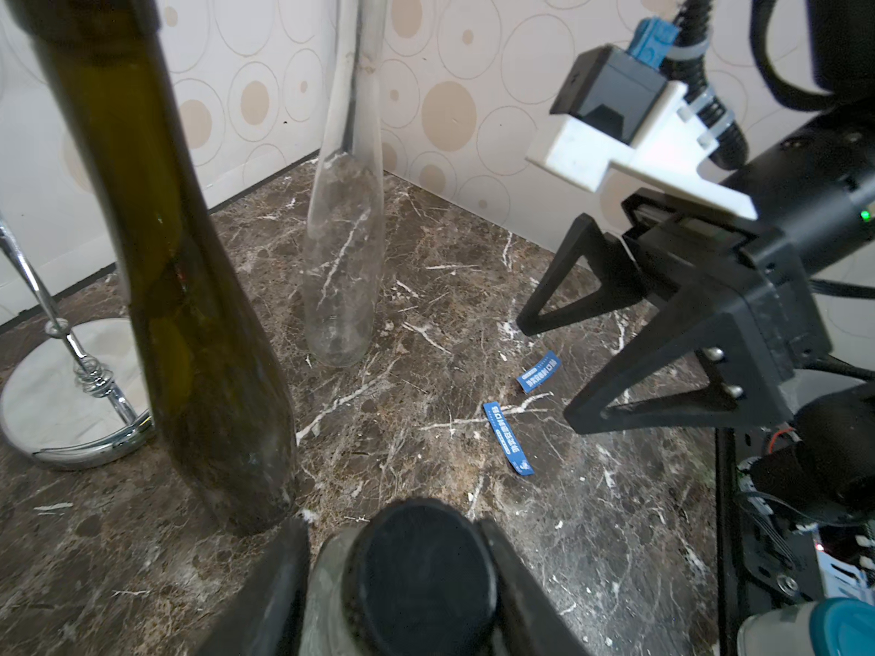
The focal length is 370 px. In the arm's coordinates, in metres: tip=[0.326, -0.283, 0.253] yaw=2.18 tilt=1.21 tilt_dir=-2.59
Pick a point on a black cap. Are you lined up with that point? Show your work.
Black cap: pixel (426, 576)
Going straight down, the gripper lands at: (388, 537)
Error right in the picture ≈ 0.003 m
Error up in the picture ≈ -0.013 m
Picture right, in the arm's axes = (cos(yaw), sin(yaw)) = (cos(2.18), sin(2.18)) = (-0.572, 0.820)
Picture up, in the arm's axes = (-sin(yaw), cos(yaw)) = (-0.820, -0.572)
Move = error right × picture right + error up × picture up = 0.003 × (-0.572, 0.820) + (-0.013) × (-0.820, -0.572) = (0.009, 0.010) m
New position = tip + move = (0.326, -0.283) + (0.009, 0.010) = (0.335, -0.273) m
Distance to move = √(0.009² + 0.010²) = 0.013 m
Lined up (within 0.02 m)? 0.013 < 0.02, so yes
